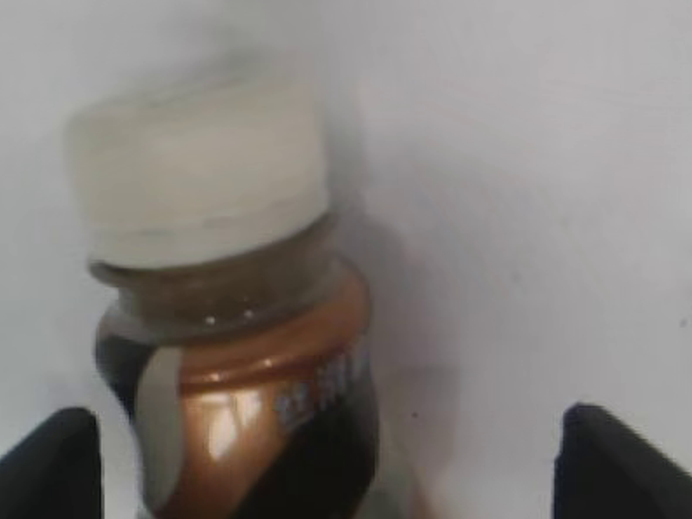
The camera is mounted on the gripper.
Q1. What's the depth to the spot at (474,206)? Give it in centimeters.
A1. 13.9 cm

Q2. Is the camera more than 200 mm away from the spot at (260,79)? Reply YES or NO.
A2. NO

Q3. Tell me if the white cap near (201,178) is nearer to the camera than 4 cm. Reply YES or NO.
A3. NO

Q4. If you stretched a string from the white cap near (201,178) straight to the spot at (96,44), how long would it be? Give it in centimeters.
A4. 4.4 cm

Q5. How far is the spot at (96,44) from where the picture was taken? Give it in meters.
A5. 0.126 m

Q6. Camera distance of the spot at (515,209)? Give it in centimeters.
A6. 13.9 cm

